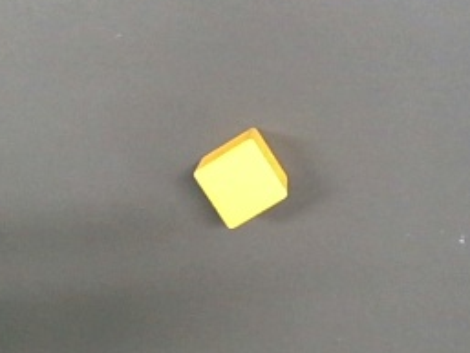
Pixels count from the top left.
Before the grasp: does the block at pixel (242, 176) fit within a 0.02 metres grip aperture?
No
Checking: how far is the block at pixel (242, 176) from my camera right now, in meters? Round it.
The camera is 0.51 metres from the block at pixel (242, 176).
